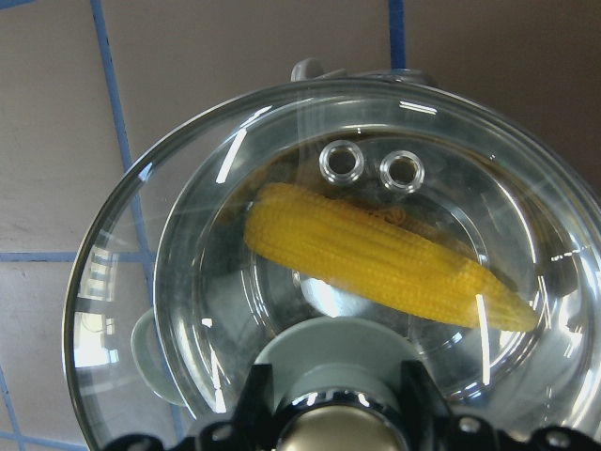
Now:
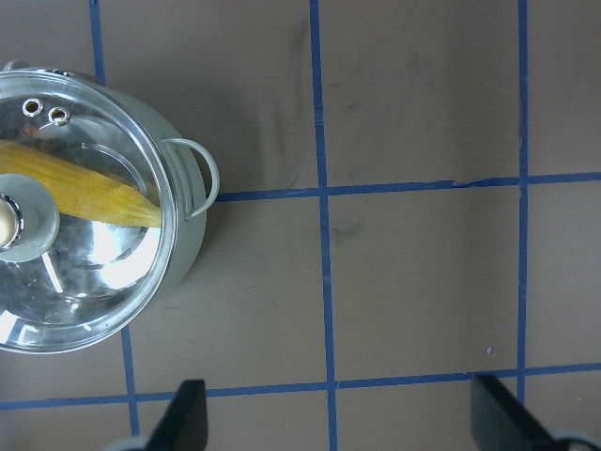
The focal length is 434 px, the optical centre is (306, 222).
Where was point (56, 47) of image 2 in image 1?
[331, 20]
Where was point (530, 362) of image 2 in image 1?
out of view
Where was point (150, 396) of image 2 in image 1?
out of view
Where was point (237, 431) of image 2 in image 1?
out of view
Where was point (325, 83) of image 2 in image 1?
out of view
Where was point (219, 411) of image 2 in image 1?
out of view
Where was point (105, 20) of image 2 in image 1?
out of view
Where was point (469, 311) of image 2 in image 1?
out of view
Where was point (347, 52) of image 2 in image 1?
out of view
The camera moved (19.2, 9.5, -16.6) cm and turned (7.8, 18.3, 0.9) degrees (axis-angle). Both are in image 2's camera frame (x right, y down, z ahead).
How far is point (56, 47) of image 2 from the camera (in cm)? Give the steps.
Same point in image 1: (331, 20)
Lens distortion: small
With the camera's turn undone = (331, 20) rotated by (-7.8, -18.3, -0.9) degrees = (189, 84)
Shift in x = 189 − 56 = 133 px
Pixels from centre = 189 − 306 = -117 px
Depth = (focal length × move right − pixels from centre × move ahead) ÷ shift = (434 × 19.2 − (-117) × (-16.6)) ÷ 133 = (8332.8 − 1942.2) ÷ 133 = 6390.6 ÷ 133 = 48.0 cm
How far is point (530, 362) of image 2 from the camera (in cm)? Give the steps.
Same point in image 1: out of view, so can't triangulate
Depth by eye ≈ 54.2 cm
